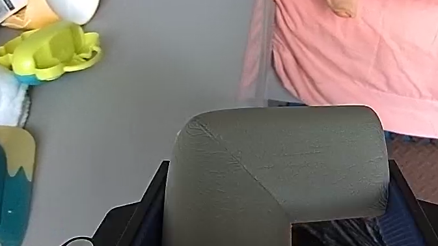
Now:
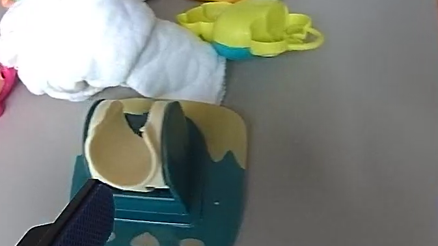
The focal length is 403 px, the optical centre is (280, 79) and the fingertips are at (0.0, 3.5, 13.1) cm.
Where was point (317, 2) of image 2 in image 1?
[129, 15]
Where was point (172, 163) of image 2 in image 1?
out of view
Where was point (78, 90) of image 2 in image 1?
out of view
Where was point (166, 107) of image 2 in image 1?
out of view
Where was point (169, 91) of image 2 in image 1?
out of view
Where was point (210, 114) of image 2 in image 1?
[12, 136]
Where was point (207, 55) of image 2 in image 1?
[8, 85]
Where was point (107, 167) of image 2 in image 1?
out of view
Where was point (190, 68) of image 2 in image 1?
out of view
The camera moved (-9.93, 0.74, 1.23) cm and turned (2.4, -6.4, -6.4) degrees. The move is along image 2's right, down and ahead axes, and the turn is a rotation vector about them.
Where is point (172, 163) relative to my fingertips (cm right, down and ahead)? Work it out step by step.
Match in image 1: out of view, so can't triangulate
Depth by eye ≈ 13.8 cm
Right of the camera ≈ -3.9 cm
Down from the camera ≈ 3.0 cm
From the fingertips = (right, down, depth) - fingertips = (-3.9, 3.0, 13.8) - (0.0, 3.5, 13.1) = (-3.9, -0.5, 0.7) cm
Between the fingers? maybe
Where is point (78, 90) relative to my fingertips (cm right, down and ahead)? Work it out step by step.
Match in image 1: out of view, so can't triangulate
Depth by eye ≈ 18.0 cm
Right of the camera ≈ -9.9 cm
Down from the camera ≈ 0.5 cm
From the fingertips = (right, down, depth) - fingertips = (-9.9, 0.5, 18.0) - (0.0, 3.5, 13.1) = (-9.9, -3.0, 4.9) cm
Between the fingers? no
